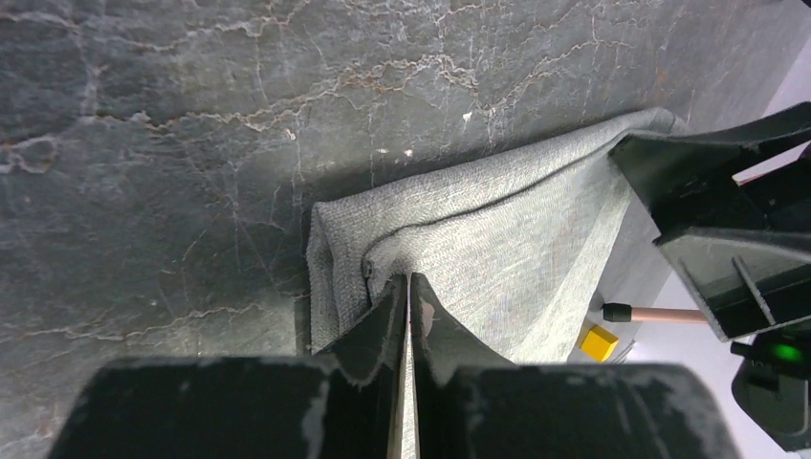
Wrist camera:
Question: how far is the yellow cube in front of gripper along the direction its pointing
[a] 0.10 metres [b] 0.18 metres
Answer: [a] 0.10 metres

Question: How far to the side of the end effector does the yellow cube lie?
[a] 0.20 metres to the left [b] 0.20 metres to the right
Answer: [b] 0.20 metres to the right

